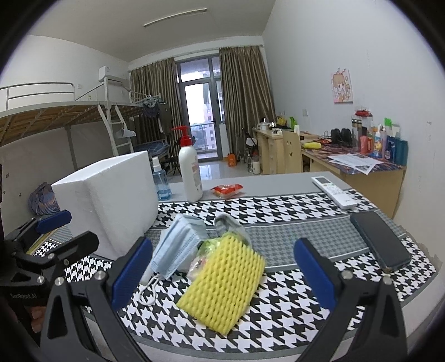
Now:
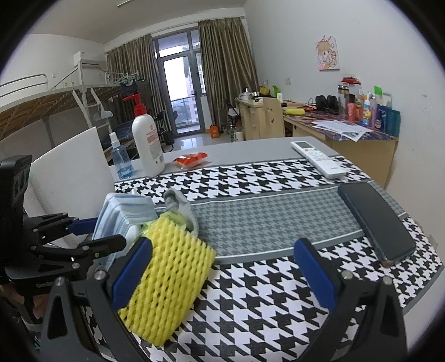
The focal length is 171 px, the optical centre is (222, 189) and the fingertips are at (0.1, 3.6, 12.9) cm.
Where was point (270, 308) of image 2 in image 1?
[305, 300]
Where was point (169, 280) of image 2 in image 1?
[237, 281]
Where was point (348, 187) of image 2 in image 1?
[358, 215]
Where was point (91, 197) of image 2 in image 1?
[141, 212]
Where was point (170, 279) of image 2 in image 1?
[237, 280]
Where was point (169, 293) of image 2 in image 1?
[236, 290]
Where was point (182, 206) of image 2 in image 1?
[235, 228]
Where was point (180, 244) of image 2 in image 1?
[243, 255]
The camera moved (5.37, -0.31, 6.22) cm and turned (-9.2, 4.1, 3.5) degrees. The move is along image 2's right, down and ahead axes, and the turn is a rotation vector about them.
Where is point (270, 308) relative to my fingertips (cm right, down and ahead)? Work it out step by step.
Same point in image 1: (305, 300)
Lens distortion: too large to triangulate
Estimated depth ~ 11.8 cm
Right of the camera ~ 4.2 cm
Down from the camera ~ 10.4 cm
From the fingertips = (right, down, depth) - fingertips = (4.2, 10.4, 11.8) - (0.1, 3.6, 12.9) = (4.1, 6.8, -1.1) cm
Between the fingers? no
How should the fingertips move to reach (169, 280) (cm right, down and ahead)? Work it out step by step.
Same point in image 1: (237, 281)
Lens distortion: too large to triangulate
Estimated depth ~ 12.3 cm
Right of the camera ~ -4.4 cm
Down from the camera ~ 7.6 cm
From the fingertips = (right, down, depth) - fingertips = (-4.4, 7.6, 12.3) - (0.1, 3.6, 12.9) = (-4.5, 4.0, -0.6) cm
Between the fingers? no
